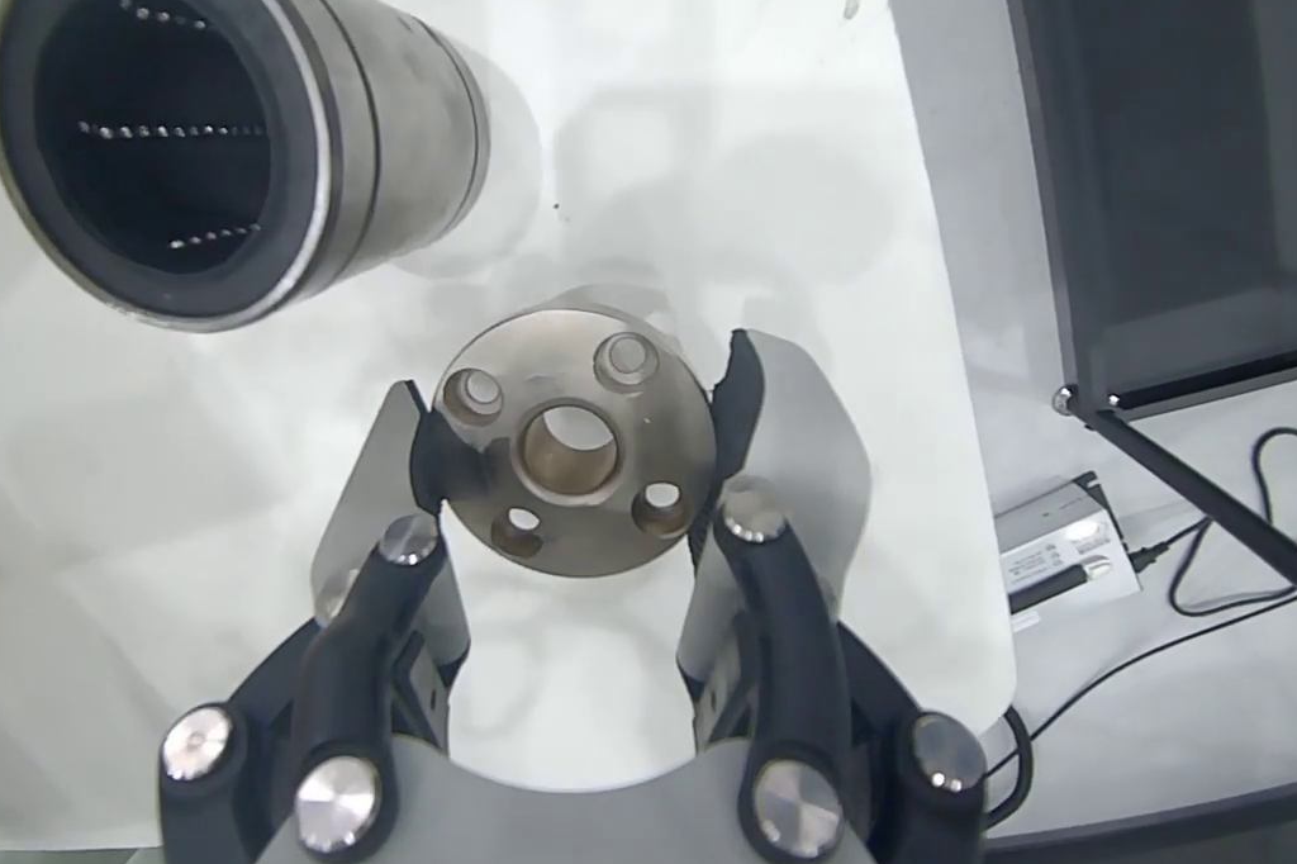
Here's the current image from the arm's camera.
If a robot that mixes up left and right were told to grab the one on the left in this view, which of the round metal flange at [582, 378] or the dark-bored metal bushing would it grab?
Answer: The round metal flange.
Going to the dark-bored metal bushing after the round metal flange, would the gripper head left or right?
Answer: Left.
